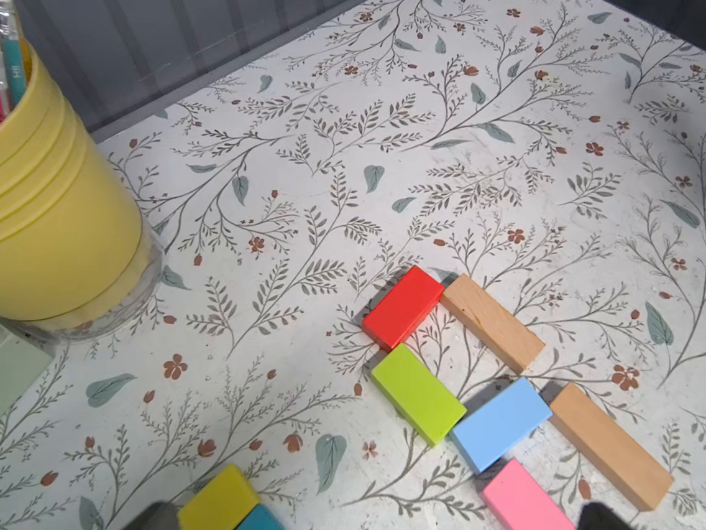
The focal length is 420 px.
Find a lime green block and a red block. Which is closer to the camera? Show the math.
Lime green block: pixel (432, 409), depth: about 26.8 cm
Red block: pixel (415, 295), depth: about 30.4 cm
Compare the depths: 26.8 < 30.4
Closer: lime green block
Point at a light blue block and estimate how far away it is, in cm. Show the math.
Location: (490, 432)
Edge pixels: (461, 454), (538, 396)
Apparent span = sqrt((538 - 461)^2 + (454 - 396)^2) = 96 px
Real span: about 6.2 cm
Distance from the camera = focal length * real span / apparent span = 420 * 6.2 / 96 = 27.1 cm
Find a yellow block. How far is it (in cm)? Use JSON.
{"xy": [224, 502], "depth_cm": 24.3}
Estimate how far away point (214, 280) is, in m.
0.329
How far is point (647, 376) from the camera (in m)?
0.292
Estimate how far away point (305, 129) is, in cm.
40.6
